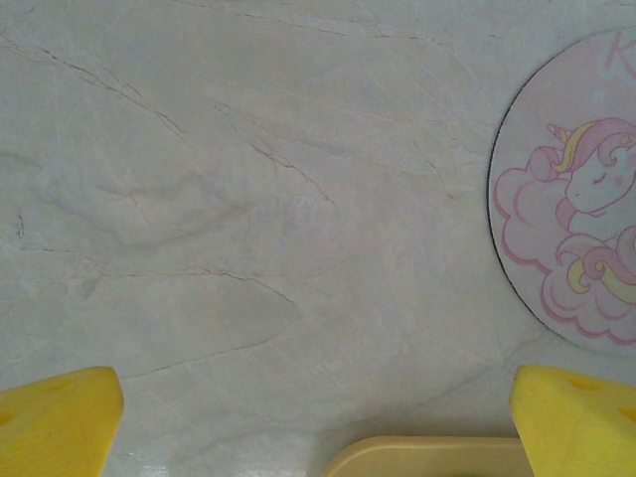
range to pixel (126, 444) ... 19 cm.
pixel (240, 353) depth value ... 19 cm.
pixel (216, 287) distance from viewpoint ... 19 cm.
